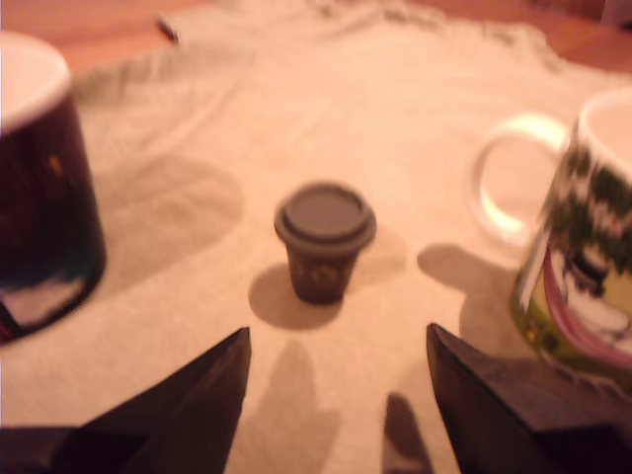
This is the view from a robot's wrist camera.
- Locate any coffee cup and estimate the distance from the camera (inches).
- <583, 268>, 5.2 inches
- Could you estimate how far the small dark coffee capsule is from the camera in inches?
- Close to 5.8 inches.
